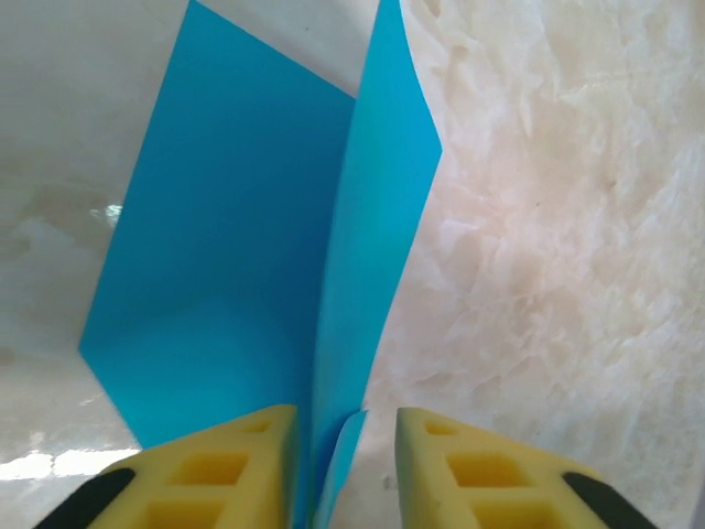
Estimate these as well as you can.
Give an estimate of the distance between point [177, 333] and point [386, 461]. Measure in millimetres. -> Approx. 105 millimetres
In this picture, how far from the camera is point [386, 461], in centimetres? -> Approx. 17.6 centimetres
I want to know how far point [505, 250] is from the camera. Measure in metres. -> Approx. 0.194 metres
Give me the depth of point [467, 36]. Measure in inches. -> Approx. 6.2 inches
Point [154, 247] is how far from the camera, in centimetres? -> Approx. 11.1 centimetres
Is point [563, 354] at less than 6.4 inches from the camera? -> No
